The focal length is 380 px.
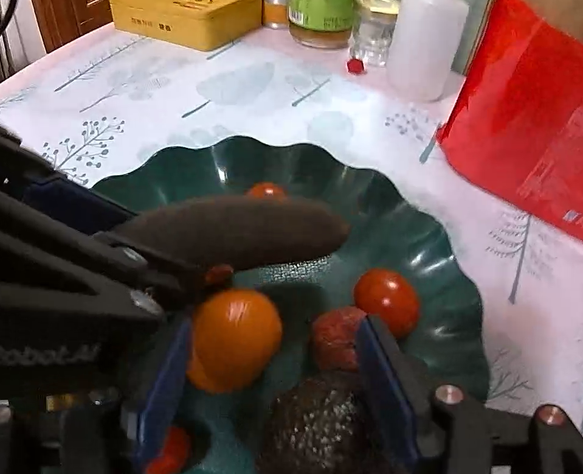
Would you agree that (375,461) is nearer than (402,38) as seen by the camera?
Yes

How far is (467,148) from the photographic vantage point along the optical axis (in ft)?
0.799

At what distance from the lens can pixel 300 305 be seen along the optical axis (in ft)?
0.618

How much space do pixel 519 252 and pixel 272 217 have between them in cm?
19.0

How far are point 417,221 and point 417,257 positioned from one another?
21 mm

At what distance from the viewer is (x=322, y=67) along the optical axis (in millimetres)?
341

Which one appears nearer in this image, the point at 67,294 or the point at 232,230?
the point at 67,294

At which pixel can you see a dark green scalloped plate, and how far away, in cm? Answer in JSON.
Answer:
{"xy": [425, 219], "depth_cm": 20.2}

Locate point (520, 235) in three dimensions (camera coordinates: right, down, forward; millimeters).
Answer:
(168, 0, 235)

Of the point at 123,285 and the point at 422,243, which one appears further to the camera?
the point at 422,243

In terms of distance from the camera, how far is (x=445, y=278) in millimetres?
185

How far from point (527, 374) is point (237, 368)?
16.8 centimetres

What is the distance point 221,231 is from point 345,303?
90mm

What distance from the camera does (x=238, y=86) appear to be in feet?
1.016

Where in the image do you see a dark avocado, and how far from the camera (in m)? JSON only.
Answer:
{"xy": [328, 457], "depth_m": 0.103}

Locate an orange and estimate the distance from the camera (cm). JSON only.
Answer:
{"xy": [233, 338], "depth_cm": 12.9}

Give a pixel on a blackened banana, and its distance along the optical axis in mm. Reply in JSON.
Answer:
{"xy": [237, 228], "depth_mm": 131}

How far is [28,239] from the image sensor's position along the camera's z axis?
6.0 centimetres

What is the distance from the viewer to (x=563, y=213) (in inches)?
8.84

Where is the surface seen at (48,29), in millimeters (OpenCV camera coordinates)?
(-731, -625, 817)

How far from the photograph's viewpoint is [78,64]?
33.4 centimetres
